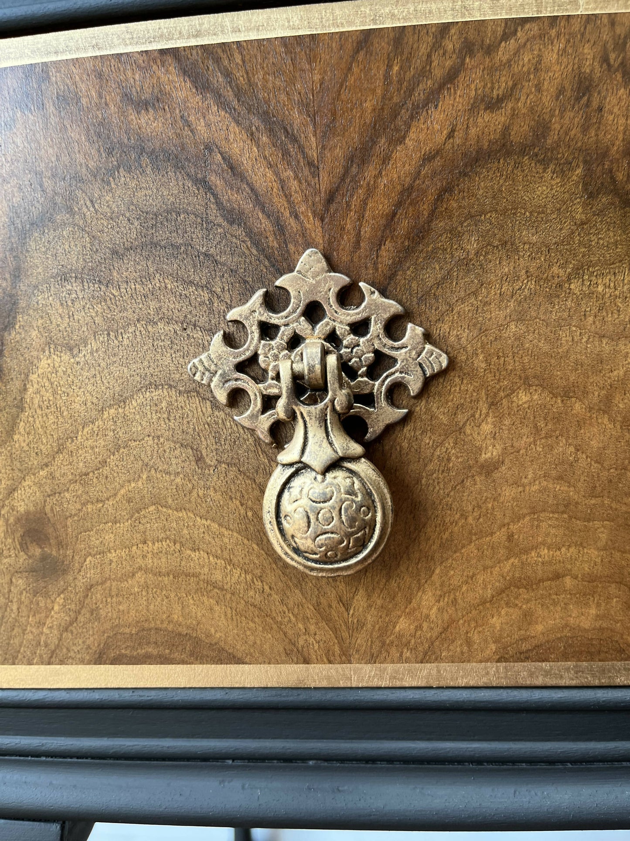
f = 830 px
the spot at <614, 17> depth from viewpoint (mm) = 192
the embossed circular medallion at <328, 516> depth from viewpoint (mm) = 201
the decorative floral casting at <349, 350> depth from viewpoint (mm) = 210
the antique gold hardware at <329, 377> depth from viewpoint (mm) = 203
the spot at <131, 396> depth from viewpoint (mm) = 218
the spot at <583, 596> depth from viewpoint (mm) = 217
